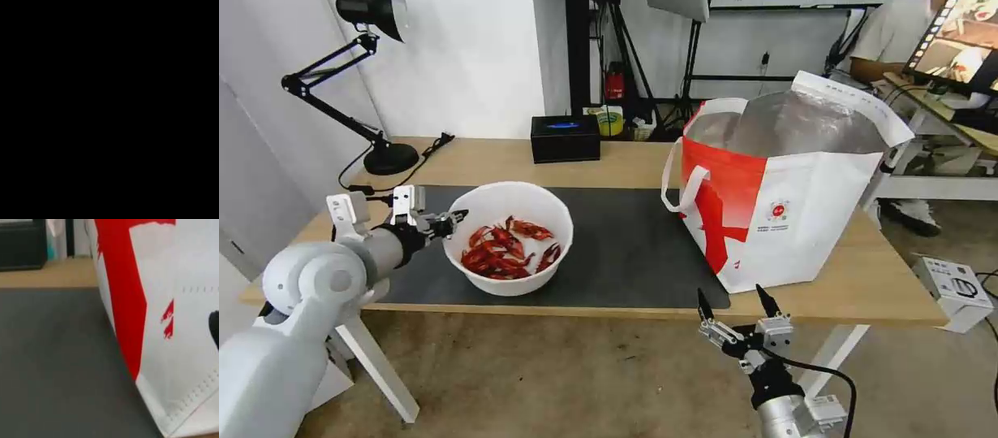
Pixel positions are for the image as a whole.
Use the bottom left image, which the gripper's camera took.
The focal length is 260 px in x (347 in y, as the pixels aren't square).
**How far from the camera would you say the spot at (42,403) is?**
Roughly 10.9 in.

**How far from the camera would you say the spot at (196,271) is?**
Roughly 7.6 in.

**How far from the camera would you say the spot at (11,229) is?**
Roughly 26.3 in.

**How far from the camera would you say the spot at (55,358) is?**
Roughly 13.8 in.

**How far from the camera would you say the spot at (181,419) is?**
Roughly 9.0 in.

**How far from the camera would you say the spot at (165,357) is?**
Roughly 8.4 in.

